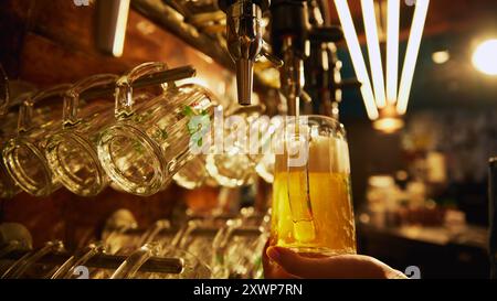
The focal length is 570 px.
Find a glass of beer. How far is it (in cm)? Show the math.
Location: (313, 189)
Edge pixels: (309, 116), (316, 255)
Size in the image = √((316 - 309)² + (255 - 116)²) = 139 px
Real size ≈ 14.4 cm
Distance = focal length × real size / size in the image = 570 × 14.4 / 139 = 59.1 cm
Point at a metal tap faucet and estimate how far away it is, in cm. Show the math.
Location: (292, 76)
Edge pixels: (288, 36), (295, 115)
Size in the image = √((295 - 288)² + (115 - 36)²) = 79 px
Real size ≈ 9.5 cm
Distance = focal length × real size / size in the image = 570 × 9.5 / 79 = 68.5 cm
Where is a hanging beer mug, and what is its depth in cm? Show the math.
Location: (152, 132)
Edge pixels: (117, 184), (190, 74)
Size in the image = √((190 - 117)² + (184 - 74)²) = 132 px
Real size ≈ 13.2 cm
Distance = focal length × real size / size in the image = 570 × 13.2 / 132 = 57.0 cm
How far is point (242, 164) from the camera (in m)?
0.787
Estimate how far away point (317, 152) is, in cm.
59.6
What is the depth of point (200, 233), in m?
0.792
